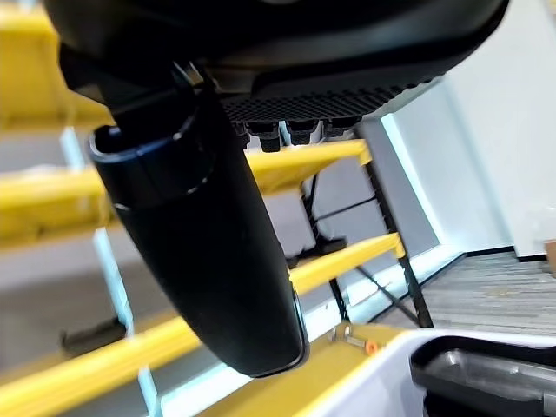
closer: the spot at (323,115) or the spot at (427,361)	the spot at (323,115)
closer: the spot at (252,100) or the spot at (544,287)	the spot at (252,100)
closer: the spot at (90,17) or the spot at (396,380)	the spot at (90,17)
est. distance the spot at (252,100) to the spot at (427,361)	434 mm
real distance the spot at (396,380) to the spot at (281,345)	405 mm
